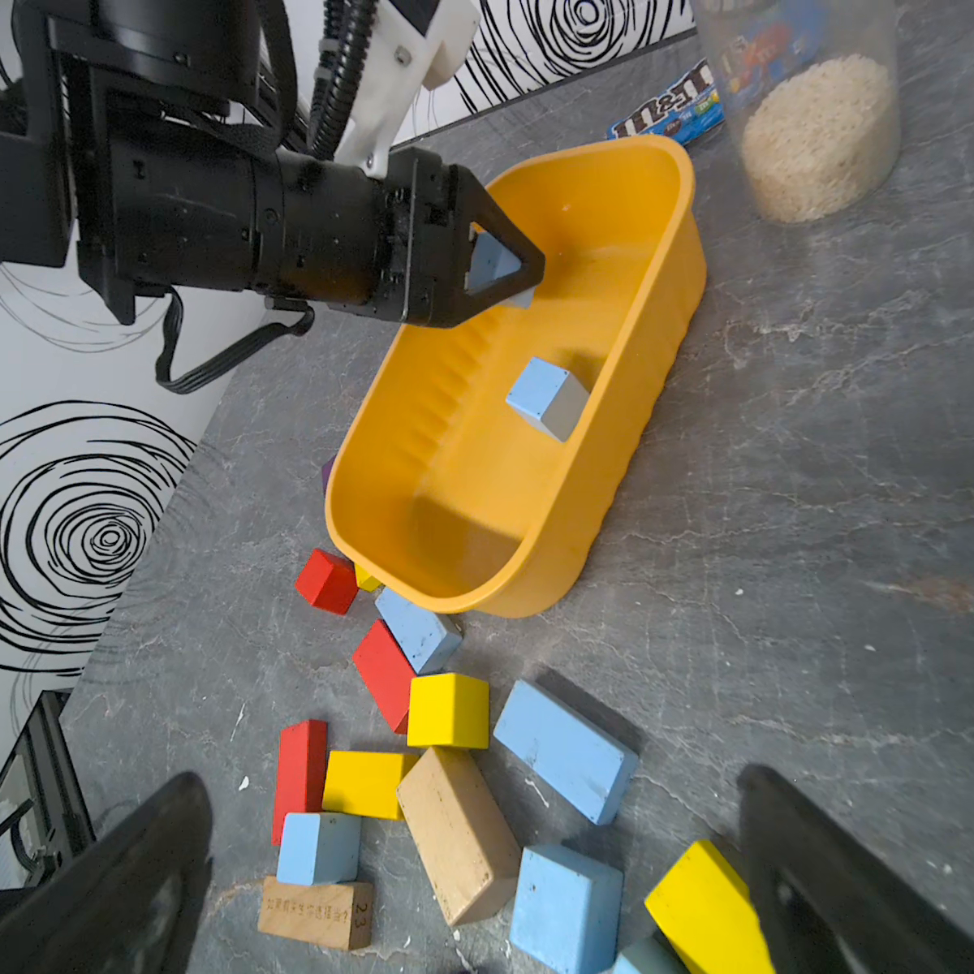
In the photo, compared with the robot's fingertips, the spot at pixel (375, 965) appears lower.
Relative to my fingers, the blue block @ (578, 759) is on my right.
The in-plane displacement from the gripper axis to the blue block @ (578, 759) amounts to 0.043 m to the right and 0.111 m down.
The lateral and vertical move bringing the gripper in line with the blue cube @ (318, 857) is 0.079 m to the left and 0.195 m down.
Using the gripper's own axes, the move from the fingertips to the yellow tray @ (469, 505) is 0.004 m to the left, 0.075 m down and 0.236 m forward.
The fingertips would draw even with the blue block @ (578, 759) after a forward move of 0.094 m.
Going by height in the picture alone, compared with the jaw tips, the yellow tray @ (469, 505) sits higher.
